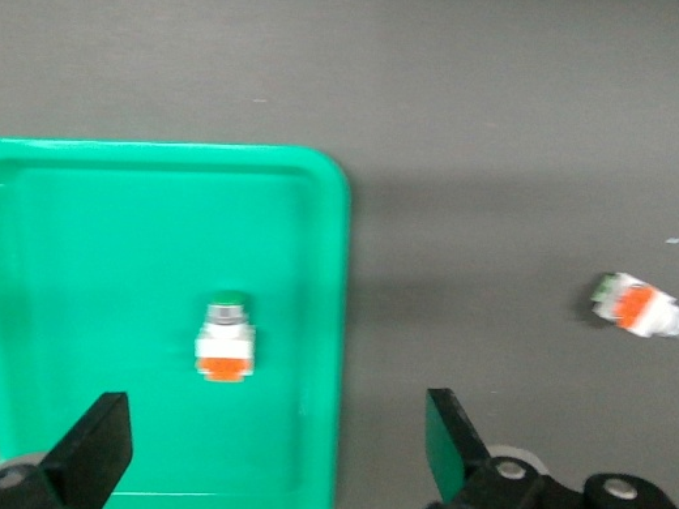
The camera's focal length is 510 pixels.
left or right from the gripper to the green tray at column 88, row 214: Left
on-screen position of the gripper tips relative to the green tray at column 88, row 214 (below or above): Below
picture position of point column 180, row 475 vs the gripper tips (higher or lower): Lower
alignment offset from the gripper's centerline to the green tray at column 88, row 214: Left by 15.6cm and up by 5.7cm
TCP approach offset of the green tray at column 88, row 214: 21.4cm
